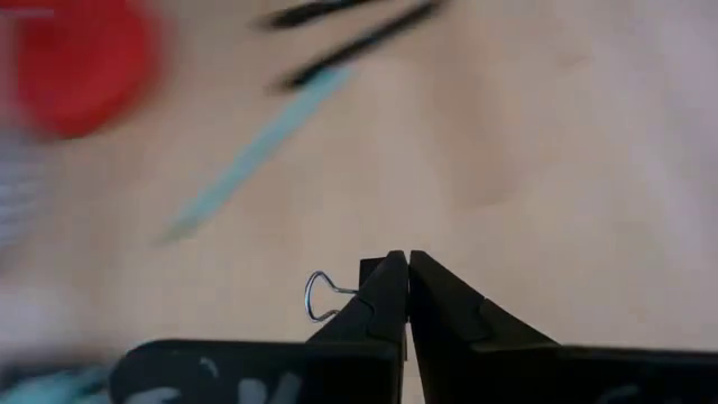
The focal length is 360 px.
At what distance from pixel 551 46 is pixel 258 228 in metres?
0.250

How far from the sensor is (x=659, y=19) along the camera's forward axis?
256 millimetres

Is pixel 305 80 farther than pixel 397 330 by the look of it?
Yes

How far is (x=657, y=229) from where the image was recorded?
0.714ft

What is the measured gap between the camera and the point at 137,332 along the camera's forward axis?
25.0 cm

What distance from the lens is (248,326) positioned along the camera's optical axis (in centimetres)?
23.9

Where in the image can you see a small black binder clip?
(365, 274)

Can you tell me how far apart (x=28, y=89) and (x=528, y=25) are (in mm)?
398

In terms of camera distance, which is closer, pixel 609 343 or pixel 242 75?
pixel 609 343

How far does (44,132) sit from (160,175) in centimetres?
11.9

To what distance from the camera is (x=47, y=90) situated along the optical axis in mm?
288

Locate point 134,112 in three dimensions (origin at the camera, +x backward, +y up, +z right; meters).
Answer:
(-0.306, 0.079, -0.194)

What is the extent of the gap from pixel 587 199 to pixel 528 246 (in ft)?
0.159

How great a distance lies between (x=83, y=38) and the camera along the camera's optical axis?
0.298 m

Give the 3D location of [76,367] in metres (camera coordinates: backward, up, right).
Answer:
(-0.246, -0.111, -0.196)

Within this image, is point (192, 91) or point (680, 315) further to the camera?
point (192, 91)

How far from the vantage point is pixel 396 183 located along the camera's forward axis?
25.1 centimetres

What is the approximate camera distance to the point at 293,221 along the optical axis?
25.6cm
